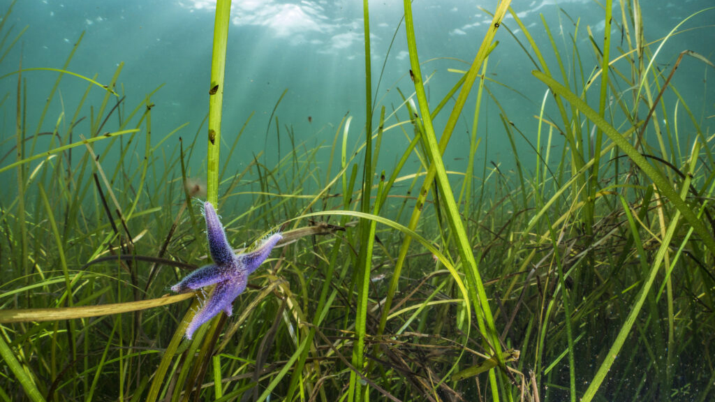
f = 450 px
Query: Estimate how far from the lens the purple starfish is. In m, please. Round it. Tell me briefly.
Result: The purple starfish sits about 0.34 m away.
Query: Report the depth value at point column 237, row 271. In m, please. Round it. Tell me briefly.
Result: About 0.34 m from the camera.
